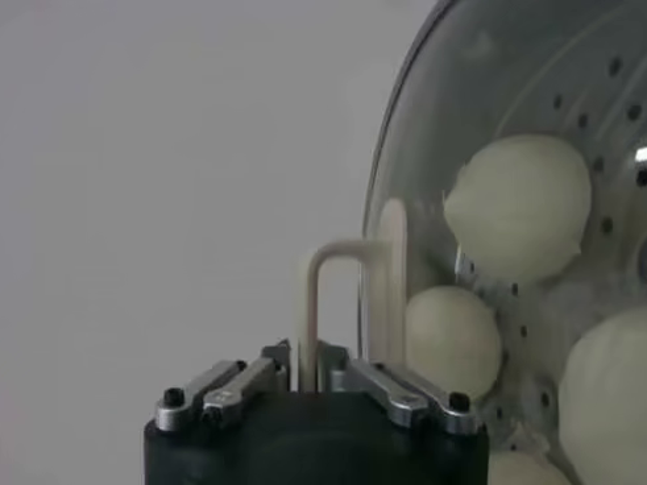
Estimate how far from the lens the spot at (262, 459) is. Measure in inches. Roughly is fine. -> 5in.
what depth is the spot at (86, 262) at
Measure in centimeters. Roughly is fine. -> 45cm or so.
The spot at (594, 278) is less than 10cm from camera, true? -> No
